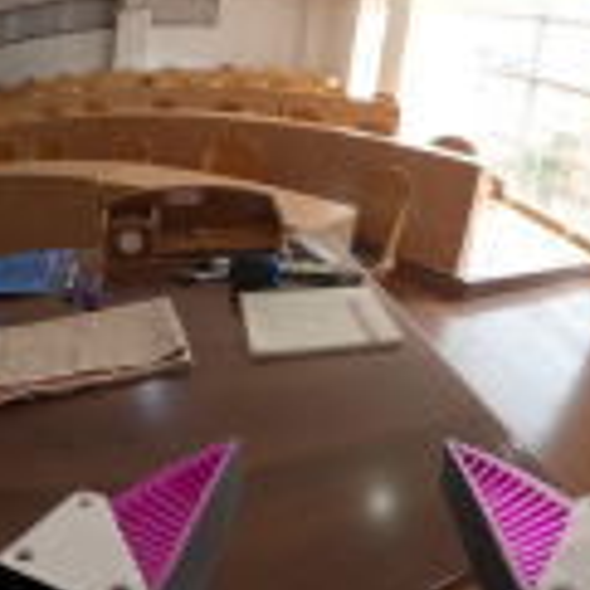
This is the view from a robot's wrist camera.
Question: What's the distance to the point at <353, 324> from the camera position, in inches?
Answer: Looking through the camera, the point at <353, 324> is about 29.2 in away.

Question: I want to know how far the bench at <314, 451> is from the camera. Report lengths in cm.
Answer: From where the picture was taken, the bench at <314, 451> is about 50.8 cm away.

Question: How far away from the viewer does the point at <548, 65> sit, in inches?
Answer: The camera sees the point at <548, 65> at a depth of 144.9 in.

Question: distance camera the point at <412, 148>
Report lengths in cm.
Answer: In this image, the depth of the point at <412, 148> is roughly 262.9 cm.

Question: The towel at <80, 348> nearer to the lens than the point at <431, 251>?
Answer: Yes.

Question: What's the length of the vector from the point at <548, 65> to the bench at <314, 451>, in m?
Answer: The straight-line distance between the point at <548, 65> and the bench at <314, 451> is 5.067 m.

